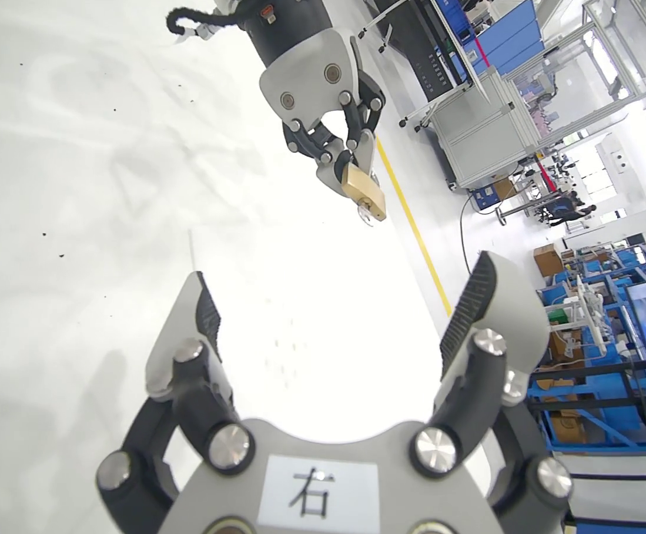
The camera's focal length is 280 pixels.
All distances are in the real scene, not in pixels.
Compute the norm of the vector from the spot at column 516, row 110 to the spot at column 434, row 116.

2.6 feet

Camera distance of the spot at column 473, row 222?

10.5 feet

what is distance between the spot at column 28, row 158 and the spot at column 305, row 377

1.1 feet

